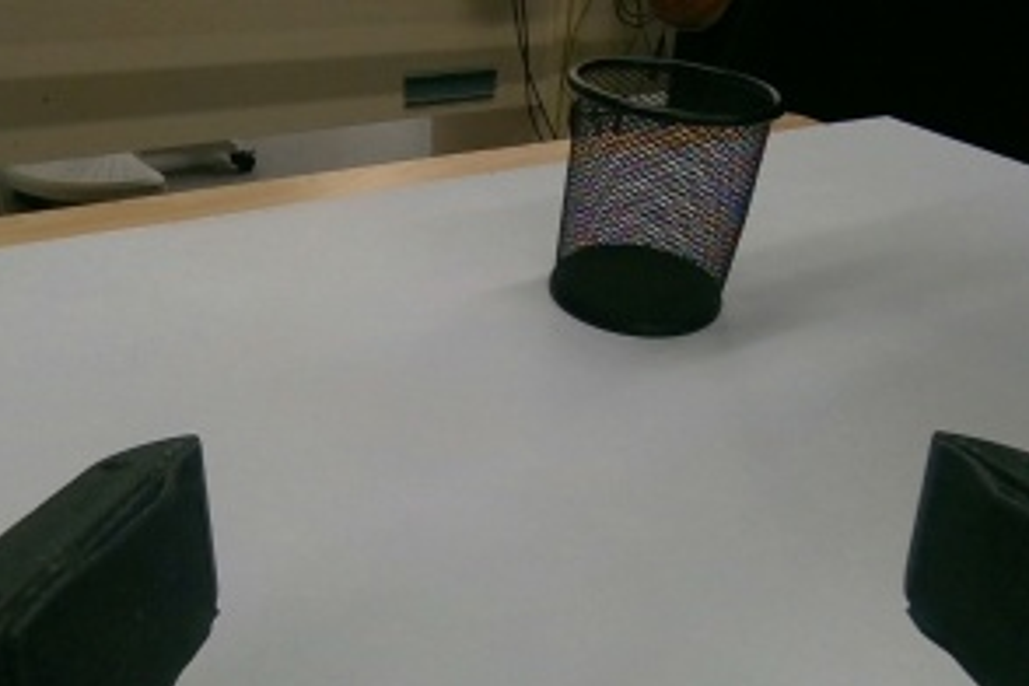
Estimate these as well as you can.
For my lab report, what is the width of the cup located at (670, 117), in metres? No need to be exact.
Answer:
About 0.08 metres.
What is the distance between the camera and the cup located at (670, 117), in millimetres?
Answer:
About 284 millimetres.
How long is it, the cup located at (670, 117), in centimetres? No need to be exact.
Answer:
About 12 centimetres.
